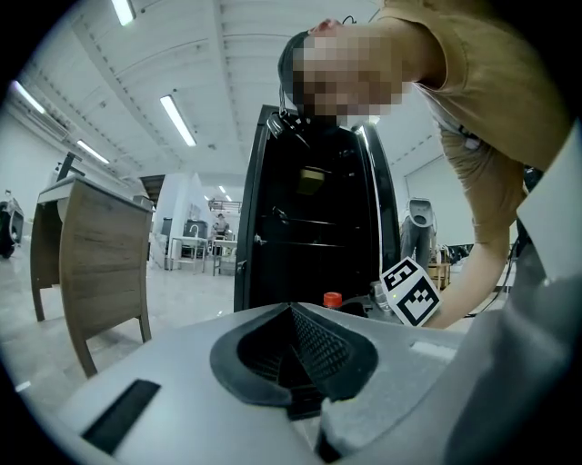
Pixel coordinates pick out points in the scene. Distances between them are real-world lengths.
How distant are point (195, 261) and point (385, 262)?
11.879 ft

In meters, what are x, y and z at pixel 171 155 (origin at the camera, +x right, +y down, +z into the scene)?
(-3.207, -2.112, 2.734)

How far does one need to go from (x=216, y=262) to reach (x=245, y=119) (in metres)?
3.485

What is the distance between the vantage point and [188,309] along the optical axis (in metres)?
1.030

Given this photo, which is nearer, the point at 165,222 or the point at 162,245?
the point at 162,245

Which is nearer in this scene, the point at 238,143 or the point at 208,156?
the point at 238,143

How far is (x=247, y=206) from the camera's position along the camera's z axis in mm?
302

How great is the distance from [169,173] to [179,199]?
130.6cm

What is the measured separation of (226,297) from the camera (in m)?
1.573

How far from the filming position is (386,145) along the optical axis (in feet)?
7.900

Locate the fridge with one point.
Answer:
[309, 228]

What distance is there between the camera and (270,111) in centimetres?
36.1

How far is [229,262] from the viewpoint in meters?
3.219

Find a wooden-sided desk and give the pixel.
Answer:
(95, 246)

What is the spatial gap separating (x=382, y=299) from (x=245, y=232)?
0.283 meters

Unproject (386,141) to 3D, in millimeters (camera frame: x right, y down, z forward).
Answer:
(2124, -2007, 2271)

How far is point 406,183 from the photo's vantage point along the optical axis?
2.822m

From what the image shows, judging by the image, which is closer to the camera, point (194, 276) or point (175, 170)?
point (194, 276)

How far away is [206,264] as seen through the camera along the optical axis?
3.201 meters
